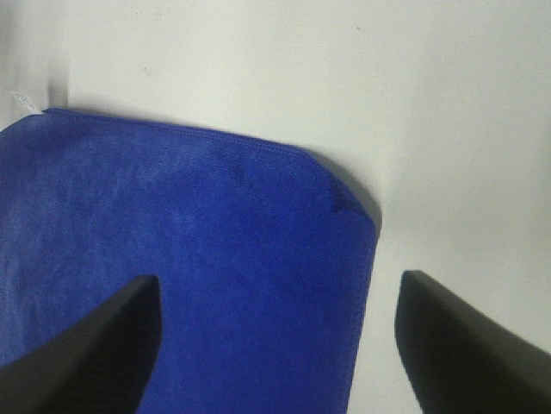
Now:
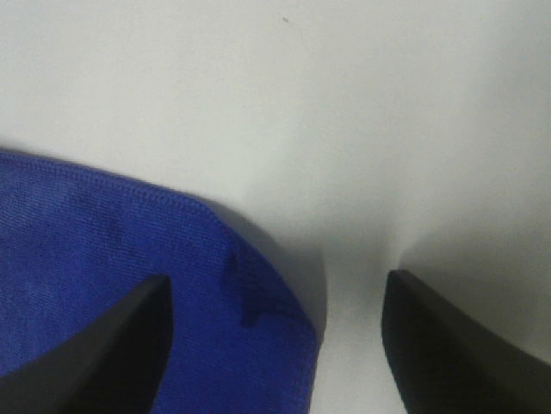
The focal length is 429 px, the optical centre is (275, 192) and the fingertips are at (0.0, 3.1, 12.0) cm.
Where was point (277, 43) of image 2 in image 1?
[353, 43]
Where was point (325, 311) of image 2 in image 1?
[378, 209]
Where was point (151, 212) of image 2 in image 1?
[264, 157]
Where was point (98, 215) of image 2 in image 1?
[228, 162]
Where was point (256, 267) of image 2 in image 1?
[335, 187]
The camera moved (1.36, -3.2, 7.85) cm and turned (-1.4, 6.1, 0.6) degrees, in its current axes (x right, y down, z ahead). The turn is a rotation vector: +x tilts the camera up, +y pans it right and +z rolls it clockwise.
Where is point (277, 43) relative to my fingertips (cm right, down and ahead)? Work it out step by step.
In image 1: (353, 43)
Lens distortion: small
Corrected for the turn = (353, 43) rotated by (1.4, -6.1, -0.6) degrees = (305, 33)
Parallax in x = 305 - 277 = 28 px
Pixels from centre = 305 - 275 = 30 px
Depth = (focal length · move right - pixels from centre · move ahead) / parallax = (429 · 1.36 - 30 · 7.85) / 28 = (583.44 - 235.5) / 28 = 347.94 / 28 = 12.4 cm
Right of the camera = (x - centre x) · depth / focal length = (277 - 275) · 12.4 / 429 = 0.1 cm
Down from the camera = (y - centre y) · depth / focal length = (43 - 192) · 12.4 / 429 = -4.3 cm
Offset = (right, down, depth) - fingertips = (0.1, -4.3, 12.4) - (0.0, 3.1, 12.0) = (0.1, -7.4, 0.4) cm
Would closing now pinch that exact spot? no
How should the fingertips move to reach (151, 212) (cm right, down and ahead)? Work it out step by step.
In image 1: (264, 157)
Lens distortion: small
Corrected for the turn = (264, 157) rotated by (1.4, -6.1, -0.6) degrees = (217, 146)
Parallax in x = 217 - 151 = 66 px
Pixels from centre = 217 - 275 = -58 px
Depth = (focal length · move right - pixels from centre · move ahead) / parallax = (429 · 1.36 - (-58) · 7.85) / 66 = (583.44 - (-455.3)) / 66 = 1038.74 / 66 = 15.7 cm
Right of the camera = (x - centre x) · depth / focal length = (151 - 275) · 15.7 / 429 = -4.5 cm
Down from the camera = (y - centre y) · depth / focal length = (212 - 192) · 15.7 / 429 = 0.7 cm
Offset = (right, down, depth) - fingertips = (-4.5, 0.7, 15.7) - (0.0, 3.1, 12.0) = (-4.5, -2.4, 3.7) cm
Would closing now pinch that exact spot? no
